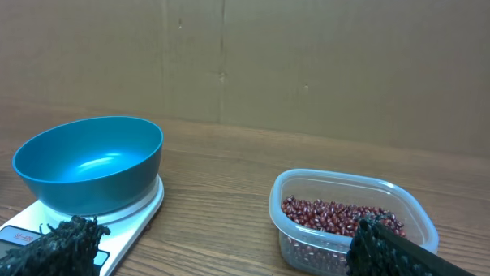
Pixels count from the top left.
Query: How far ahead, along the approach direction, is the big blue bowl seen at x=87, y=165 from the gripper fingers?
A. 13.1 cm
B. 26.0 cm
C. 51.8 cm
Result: B
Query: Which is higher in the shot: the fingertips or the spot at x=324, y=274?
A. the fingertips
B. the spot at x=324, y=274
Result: A
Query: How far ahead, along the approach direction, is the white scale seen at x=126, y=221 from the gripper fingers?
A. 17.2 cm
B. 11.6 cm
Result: A
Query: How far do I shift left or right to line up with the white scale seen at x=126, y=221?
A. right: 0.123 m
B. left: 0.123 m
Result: B
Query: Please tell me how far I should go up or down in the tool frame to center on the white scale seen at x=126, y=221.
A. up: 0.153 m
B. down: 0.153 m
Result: B
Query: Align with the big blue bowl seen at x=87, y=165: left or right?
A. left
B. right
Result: A
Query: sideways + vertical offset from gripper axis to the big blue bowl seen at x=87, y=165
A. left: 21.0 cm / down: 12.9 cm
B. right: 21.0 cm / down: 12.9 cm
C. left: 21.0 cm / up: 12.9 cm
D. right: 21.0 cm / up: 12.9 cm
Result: A
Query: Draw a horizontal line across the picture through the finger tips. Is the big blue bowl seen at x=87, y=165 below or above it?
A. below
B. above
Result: B
